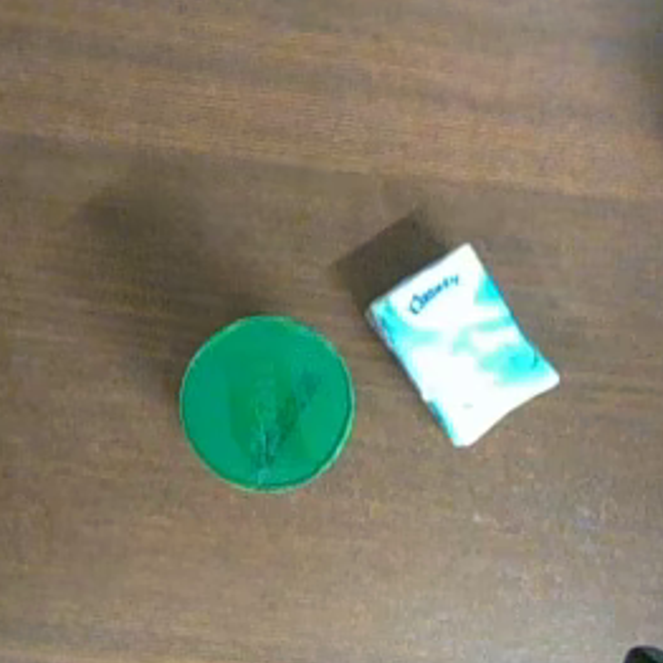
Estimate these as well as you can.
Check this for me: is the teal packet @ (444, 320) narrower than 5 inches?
yep
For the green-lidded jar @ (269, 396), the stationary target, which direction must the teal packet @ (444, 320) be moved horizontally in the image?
left
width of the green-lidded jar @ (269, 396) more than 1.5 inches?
yep
